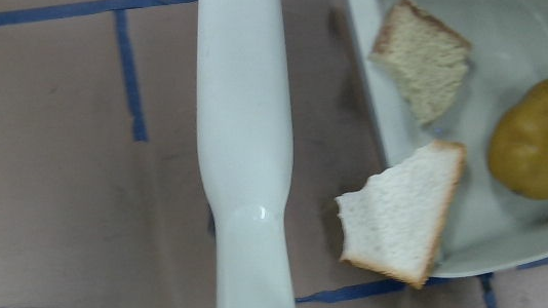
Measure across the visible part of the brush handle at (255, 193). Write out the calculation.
Actual span ≈ 2.3 cm
Edges: (207, 197), (287, 192)
Apparent span = √((287 − 207)² + (197 − 192)²) = 80 px
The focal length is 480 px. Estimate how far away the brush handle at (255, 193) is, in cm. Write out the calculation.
Distance from the camera = focal length × actual span ÷ apparent span = 480 × 2.3 ÷ 80 = 13.8 cm
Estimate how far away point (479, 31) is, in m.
0.368
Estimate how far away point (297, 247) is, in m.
0.351
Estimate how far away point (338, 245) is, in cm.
35.3
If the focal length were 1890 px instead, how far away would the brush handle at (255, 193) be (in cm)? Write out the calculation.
Distance from the camera = focal length × actual span ÷ apparent span = 1890 × 2.3 ÷ 80 = 54.3 cm
